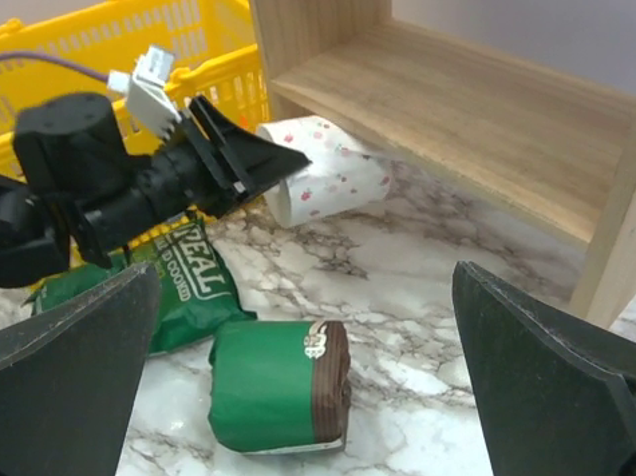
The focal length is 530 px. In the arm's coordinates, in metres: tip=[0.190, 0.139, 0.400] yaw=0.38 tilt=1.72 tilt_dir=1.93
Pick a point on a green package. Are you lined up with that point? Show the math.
Green package: at (280, 396)
Spot straight below the gripper: below the image
Offset right in the image ≈ -0.060 m
Offset up in the image ≈ 0.124 m
Image right, in the arm's axes = (cos(yaw), sin(yaw)) = (cos(0.38), sin(0.38)) = (0.929, 0.371)
Image up, in the arm's axes = (-sin(yaw), cos(yaw)) = (-0.371, 0.929)
Move = offset right × image right + offset up × image up = -0.060 × (0.929, 0.371) + 0.124 × (-0.371, 0.929) = (-0.102, 0.093) m
Target = tip + move = (0.190, 0.139) + (-0.102, 0.093) = (0.088, 0.232) m
Distance to move = √((-0.102)² + 0.093²) = 0.138 m
Lined up (within 0.02 m)? 0.138 ≥ 0.02, so no
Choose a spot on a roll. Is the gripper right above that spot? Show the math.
Roll: at (348, 175)
Spot straight below the gripper: below the image
Offset right in the image ≈ 0.011 m
Offset up in the image ≈ 0.324 m
Image right, in the arm's axes = (cos(yaw), sin(yaw)) = (cos(0.38), sin(0.38)) = (0.929, 0.371)
Image up, in the arm's axes = (-sin(yaw), cos(yaw)) = (-0.371, 0.929)
Move = offset right × image right + offset up × image up = 0.011 × (0.929, 0.371) + 0.324 × (-0.371, 0.929) = (-0.110, 0.305) m
Target = tip + move = (0.190, 0.139) + (-0.110, 0.305) = (0.080, 0.444) m
Distance to move = √((-0.110)² + 0.305²) = 0.324 m
Lined up (within 0.02 m)? 0.324 ≥ 0.02, so no
